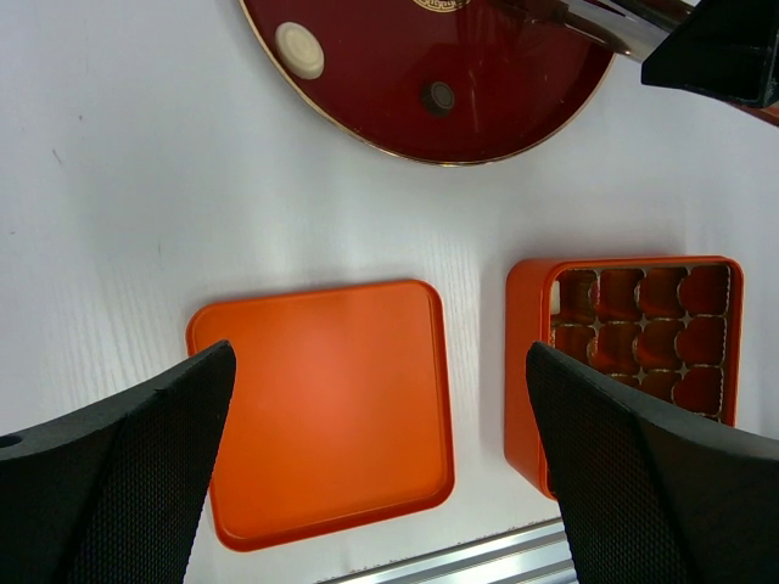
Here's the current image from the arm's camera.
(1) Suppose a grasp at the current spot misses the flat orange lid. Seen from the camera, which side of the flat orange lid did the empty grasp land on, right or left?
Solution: Right
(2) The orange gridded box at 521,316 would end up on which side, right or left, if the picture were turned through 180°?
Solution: Left
